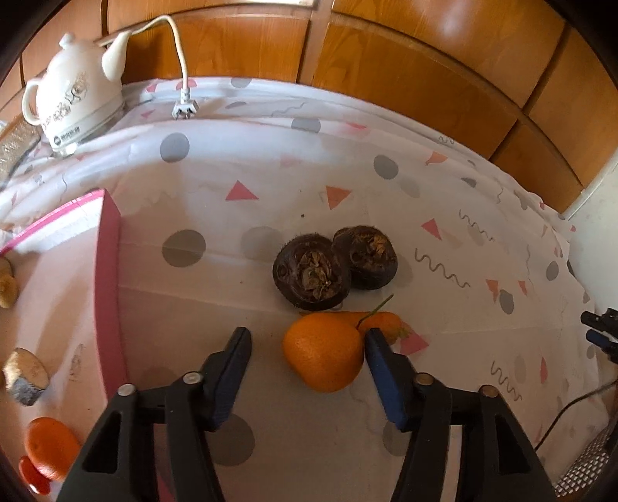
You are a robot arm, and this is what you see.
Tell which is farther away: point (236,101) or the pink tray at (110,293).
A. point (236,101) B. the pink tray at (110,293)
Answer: A
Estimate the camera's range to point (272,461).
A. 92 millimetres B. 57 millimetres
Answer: A
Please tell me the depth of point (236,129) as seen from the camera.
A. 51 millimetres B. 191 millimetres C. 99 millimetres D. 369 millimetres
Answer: B
